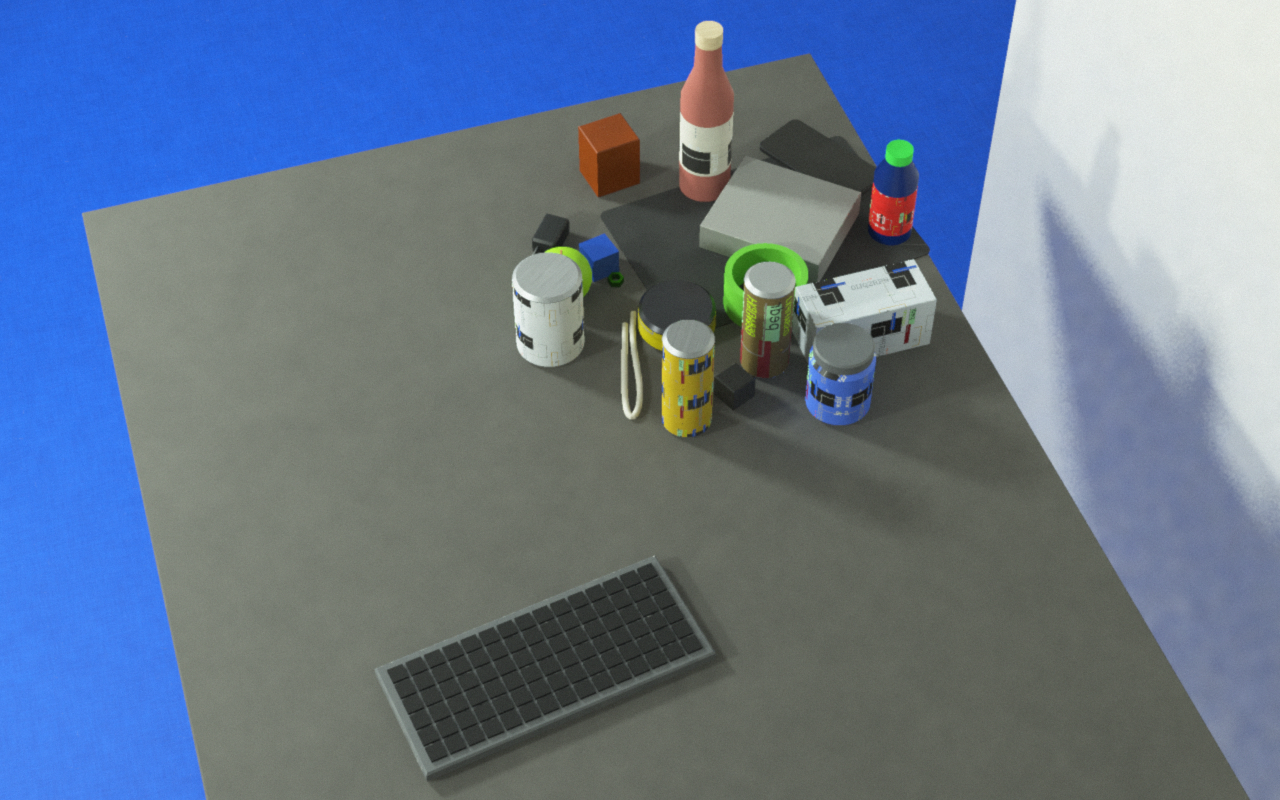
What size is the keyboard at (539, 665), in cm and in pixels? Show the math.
Actual span ≈ 30.0 cm
Edges: (400, 725), (685, 604)
Apparent span = √((685 − 400)² + (725 − 604)²) = 310 px
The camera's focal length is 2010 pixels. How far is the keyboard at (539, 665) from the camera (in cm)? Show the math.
Depth = focal length × actual span ÷ apparent span = 2010 × 30.0 ÷ 310 = 194.5 cm
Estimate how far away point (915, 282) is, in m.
2.17
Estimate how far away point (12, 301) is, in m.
3.45
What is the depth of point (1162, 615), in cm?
261.9
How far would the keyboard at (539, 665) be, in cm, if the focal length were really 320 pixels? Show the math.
Depth = focal length × actual span ÷ apparent span = 320 × 30.0 ÷ 310 = 31.0 cm
